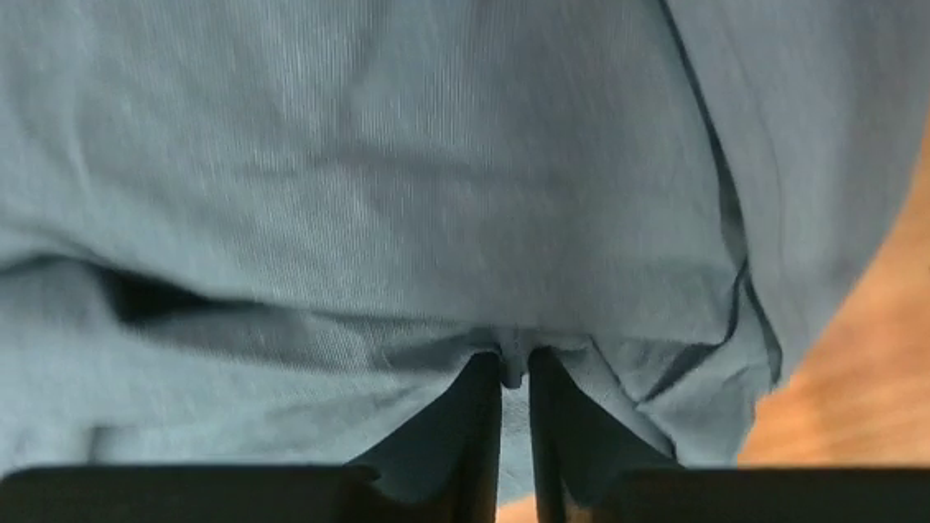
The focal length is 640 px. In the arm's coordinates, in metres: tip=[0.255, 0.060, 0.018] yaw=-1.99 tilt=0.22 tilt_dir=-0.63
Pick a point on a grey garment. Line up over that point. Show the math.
Grey garment: at (415, 122)
Where the gripper would land: (514, 354)
Offset right in the picture ≈ -0.017 m
Offset up in the picture ≈ 0.059 m
Picture right, in the arm's axes = (cos(yaw), sin(yaw)) = (cos(-1.99), sin(-1.99)) = (-0.407, -0.913)
Picture up, in the arm's axes = (-sin(yaw), cos(yaw)) = (0.913, -0.407)
Move = offset right × picture right + offset up × picture up = -0.017 × (-0.407, -0.913) + 0.059 × (0.913, -0.407) = (0.061, -0.008) m
New position = tip + move = (0.255, 0.060) + (0.061, -0.008) = (0.316, 0.052) m
Length of the move = √(0.061² + (-0.008)²) = 0.062 m
Lined up before the move (within 0.02 m)? 0.062 ≥ 0.02, so no
